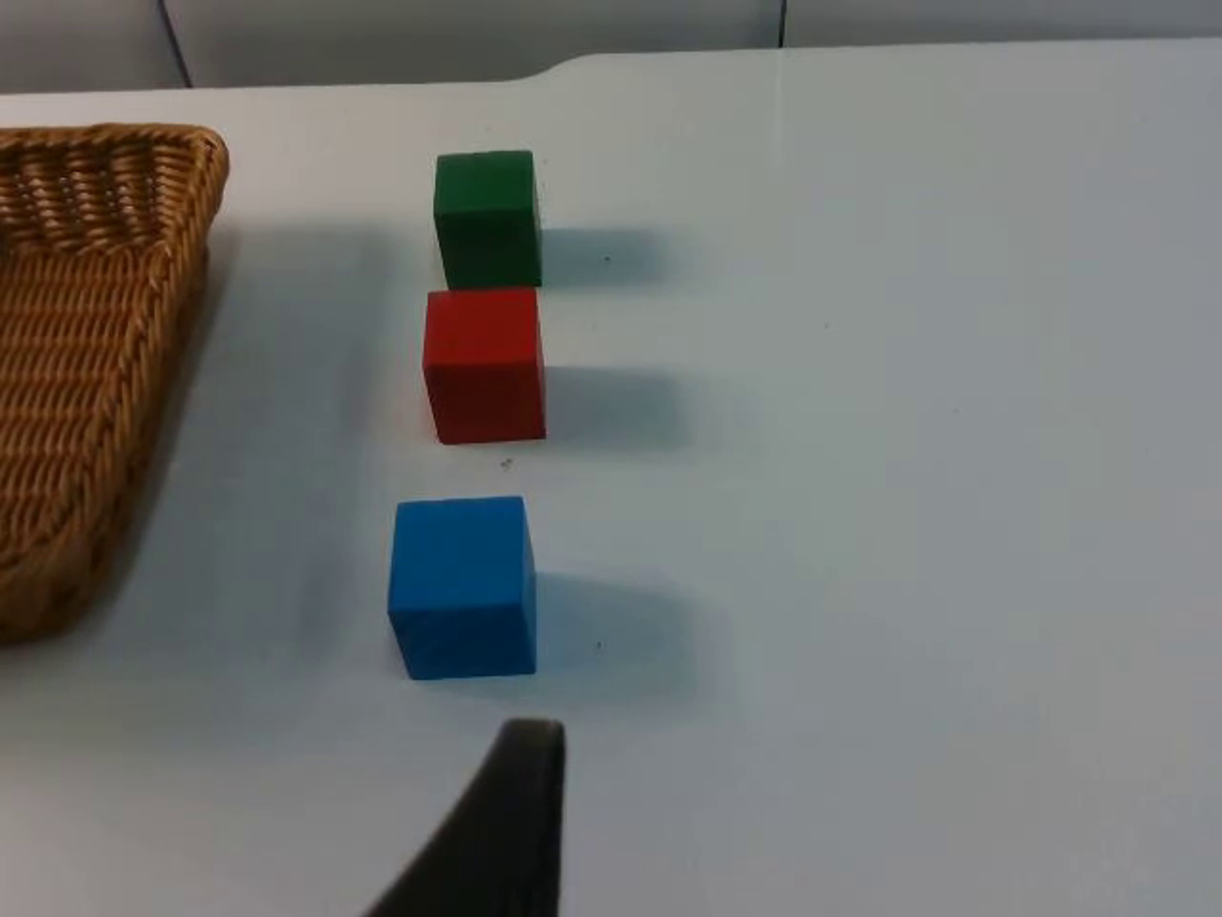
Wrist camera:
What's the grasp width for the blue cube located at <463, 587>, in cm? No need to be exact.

5 centimeters

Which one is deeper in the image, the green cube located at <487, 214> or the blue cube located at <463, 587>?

The green cube

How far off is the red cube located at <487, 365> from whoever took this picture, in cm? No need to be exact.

49 centimeters

